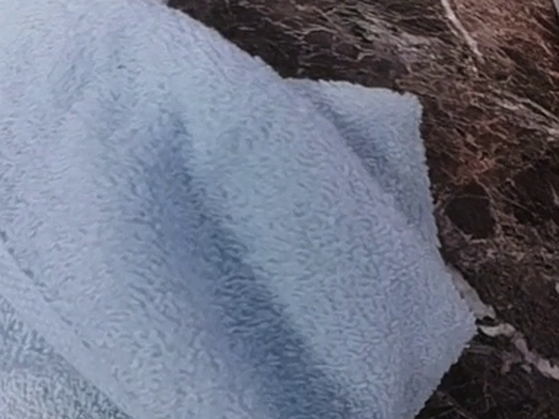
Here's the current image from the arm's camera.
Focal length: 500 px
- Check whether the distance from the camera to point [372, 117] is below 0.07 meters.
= no
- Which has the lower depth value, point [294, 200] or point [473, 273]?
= point [294, 200]
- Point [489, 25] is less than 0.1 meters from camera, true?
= no
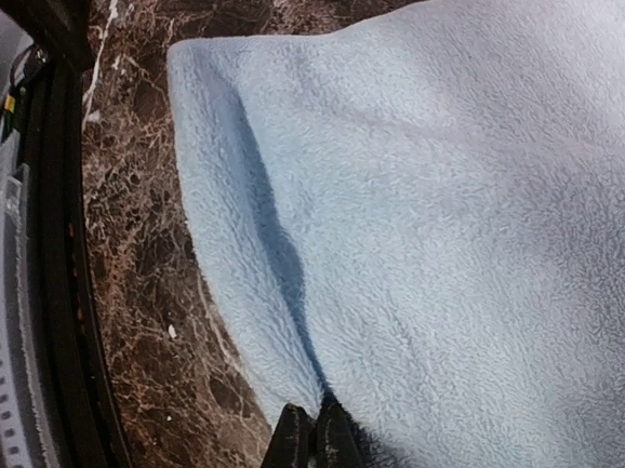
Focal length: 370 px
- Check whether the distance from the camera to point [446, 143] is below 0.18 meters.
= yes
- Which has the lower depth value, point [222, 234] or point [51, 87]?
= point [222, 234]
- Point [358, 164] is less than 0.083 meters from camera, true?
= no
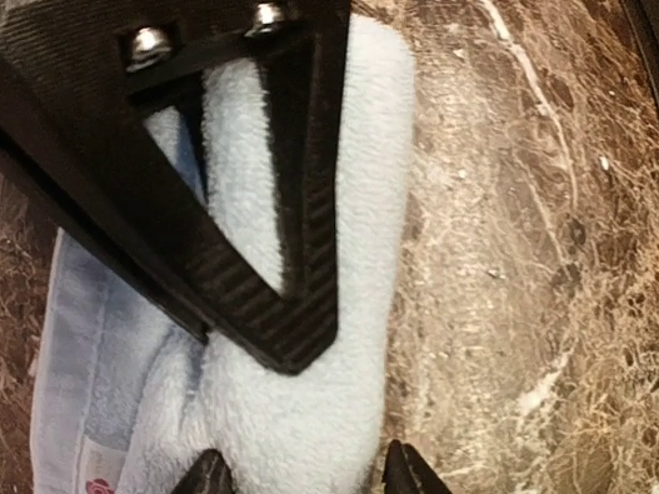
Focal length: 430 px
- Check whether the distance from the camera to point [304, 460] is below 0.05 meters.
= no
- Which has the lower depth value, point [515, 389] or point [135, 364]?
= point [135, 364]
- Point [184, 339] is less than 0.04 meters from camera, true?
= no
